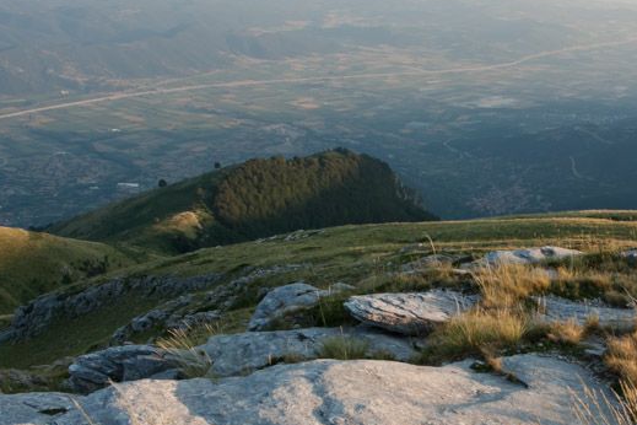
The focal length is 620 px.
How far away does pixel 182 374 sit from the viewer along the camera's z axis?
11.5 m

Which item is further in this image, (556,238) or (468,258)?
(556,238)

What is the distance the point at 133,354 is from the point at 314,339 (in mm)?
4334

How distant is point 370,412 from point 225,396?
2.30 meters

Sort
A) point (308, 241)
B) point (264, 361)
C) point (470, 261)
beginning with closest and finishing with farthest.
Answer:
point (264, 361) → point (470, 261) → point (308, 241)

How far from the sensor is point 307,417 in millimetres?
8279

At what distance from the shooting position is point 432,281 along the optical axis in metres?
15.8

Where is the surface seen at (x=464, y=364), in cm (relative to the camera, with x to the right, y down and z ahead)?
(256, 267, 1053)

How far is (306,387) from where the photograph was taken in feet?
30.0

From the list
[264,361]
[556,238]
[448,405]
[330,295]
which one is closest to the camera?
[448,405]

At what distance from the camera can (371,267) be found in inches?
1127

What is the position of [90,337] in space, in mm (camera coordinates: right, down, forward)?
(-16292, 9120, 45471)

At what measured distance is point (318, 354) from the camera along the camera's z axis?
11.5 meters

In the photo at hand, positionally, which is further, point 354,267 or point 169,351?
point 354,267

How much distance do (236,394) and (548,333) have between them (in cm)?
578

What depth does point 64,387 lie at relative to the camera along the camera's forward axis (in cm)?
1754

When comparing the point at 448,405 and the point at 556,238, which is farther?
the point at 556,238

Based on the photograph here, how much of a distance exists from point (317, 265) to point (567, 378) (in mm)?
27888

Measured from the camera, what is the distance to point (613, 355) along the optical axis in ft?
31.7

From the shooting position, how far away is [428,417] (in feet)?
26.8

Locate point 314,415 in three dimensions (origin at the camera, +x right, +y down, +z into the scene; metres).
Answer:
(-0.05, 2.80, 8.31)

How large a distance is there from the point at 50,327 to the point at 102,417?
4896cm

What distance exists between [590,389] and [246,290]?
24.9m
